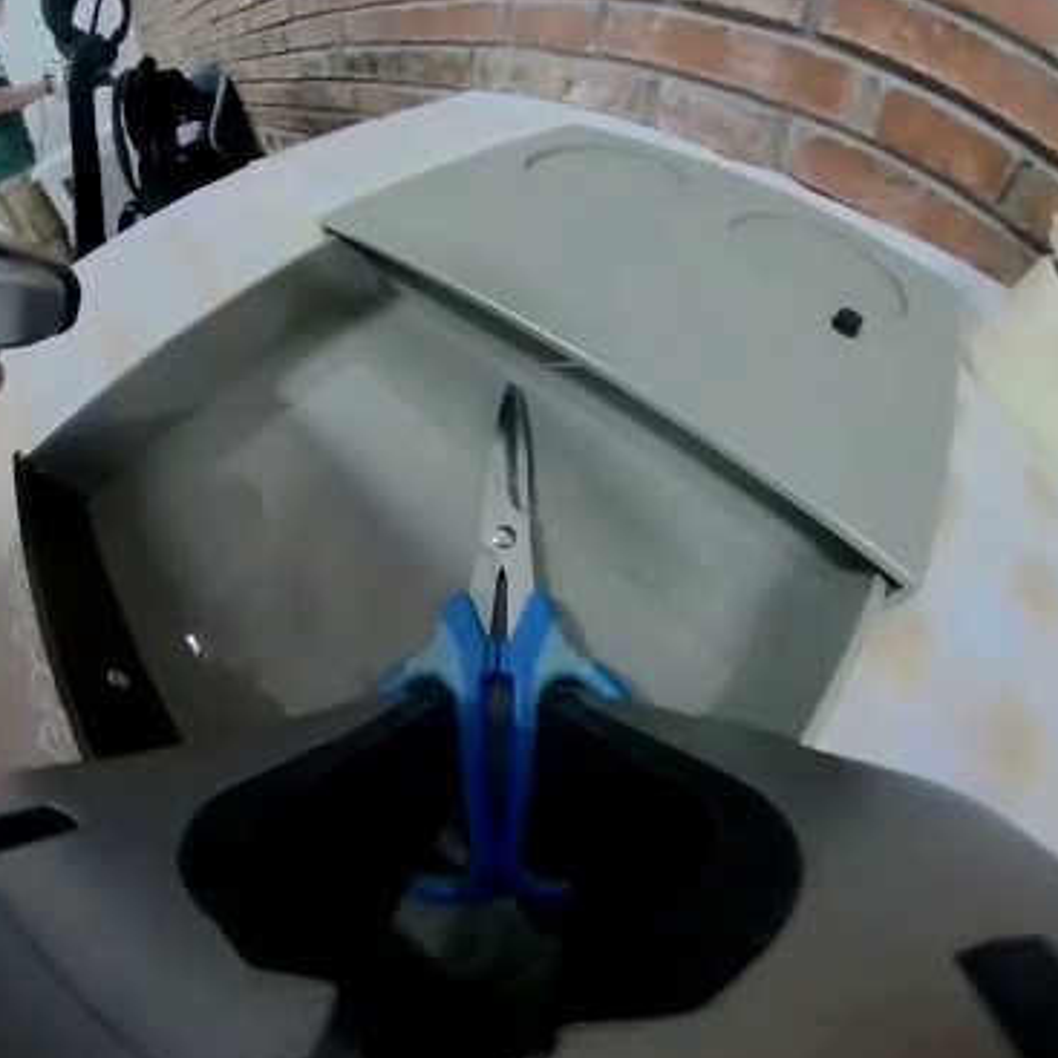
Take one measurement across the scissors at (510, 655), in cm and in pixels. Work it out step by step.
Actual size ≈ 5.3 cm
Endpoints: (435, 633), (623, 689)
Apparent size = √((623 - 435)² + (689 - 633)²) = 196 px
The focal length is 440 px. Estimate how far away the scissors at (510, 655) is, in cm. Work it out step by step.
Depth = focal length × actual size / apparent size = 440 × 5.3 / 196 = 11.9 cm
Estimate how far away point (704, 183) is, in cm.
18.2
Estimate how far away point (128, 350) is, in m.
0.207
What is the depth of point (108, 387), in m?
0.136
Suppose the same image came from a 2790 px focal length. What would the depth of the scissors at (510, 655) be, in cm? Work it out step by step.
Depth = focal length × actual size / apparent size = 2790 × 5.3 / 196 = 75.4 cm
